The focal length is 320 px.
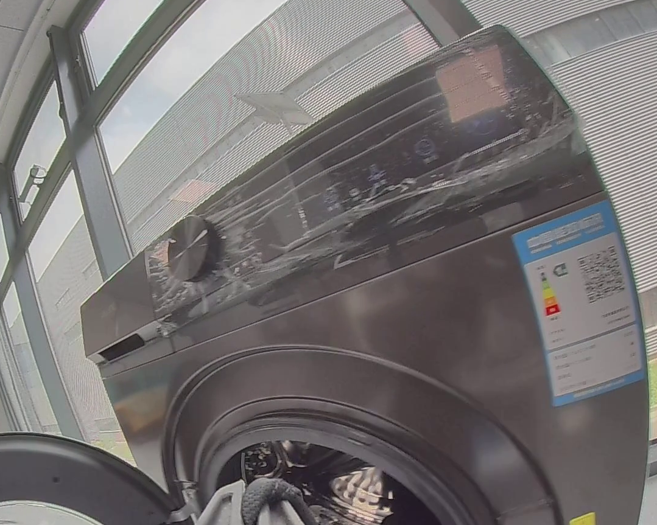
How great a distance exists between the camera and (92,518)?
0.225 meters

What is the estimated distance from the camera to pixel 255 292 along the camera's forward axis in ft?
0.801

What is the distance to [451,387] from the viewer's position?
200 mm

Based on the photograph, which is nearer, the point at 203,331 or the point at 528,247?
the point at 528,247

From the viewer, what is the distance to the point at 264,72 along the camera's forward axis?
1.015 meters

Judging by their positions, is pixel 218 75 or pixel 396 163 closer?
pixel 396 163

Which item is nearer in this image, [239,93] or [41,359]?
[239,93]

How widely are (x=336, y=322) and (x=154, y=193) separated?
4.280 feet

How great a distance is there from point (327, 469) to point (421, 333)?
1.705 feet

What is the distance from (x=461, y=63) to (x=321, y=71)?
0.885 meters

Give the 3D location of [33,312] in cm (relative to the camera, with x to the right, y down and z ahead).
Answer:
(-229.5, 30.9, 177.1)

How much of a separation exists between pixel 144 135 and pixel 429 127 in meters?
1.464

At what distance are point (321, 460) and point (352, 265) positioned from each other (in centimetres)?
53.1

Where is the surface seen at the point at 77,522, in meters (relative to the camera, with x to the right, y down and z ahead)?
(-0.280, 0.303, 0.210)

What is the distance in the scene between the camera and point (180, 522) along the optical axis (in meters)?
0.290

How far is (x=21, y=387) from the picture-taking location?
206.4 cm

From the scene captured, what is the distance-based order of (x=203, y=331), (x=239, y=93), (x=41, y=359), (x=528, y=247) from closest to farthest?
(x=528, y=247) → (x=203, y=331) → (x=239, y=93) → (x=41, y=359)

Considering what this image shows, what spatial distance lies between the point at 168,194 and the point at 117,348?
1.033 metres

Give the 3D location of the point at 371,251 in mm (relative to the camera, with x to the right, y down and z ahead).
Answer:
(28, -7, 212)

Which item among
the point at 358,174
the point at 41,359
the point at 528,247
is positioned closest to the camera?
the point at 528,247

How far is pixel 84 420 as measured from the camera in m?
1.648

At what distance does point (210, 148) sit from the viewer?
3.655ft

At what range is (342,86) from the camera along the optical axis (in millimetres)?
917
